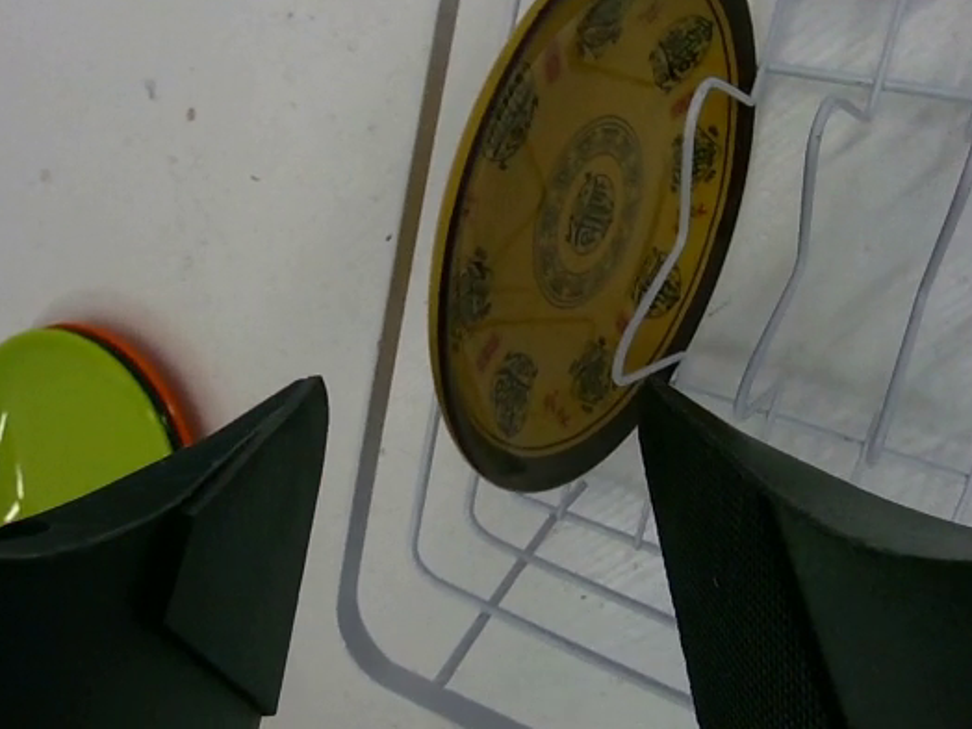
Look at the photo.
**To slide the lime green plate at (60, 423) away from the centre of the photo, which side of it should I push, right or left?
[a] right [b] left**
a

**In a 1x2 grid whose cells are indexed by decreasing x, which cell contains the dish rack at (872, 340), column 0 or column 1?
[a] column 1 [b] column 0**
b

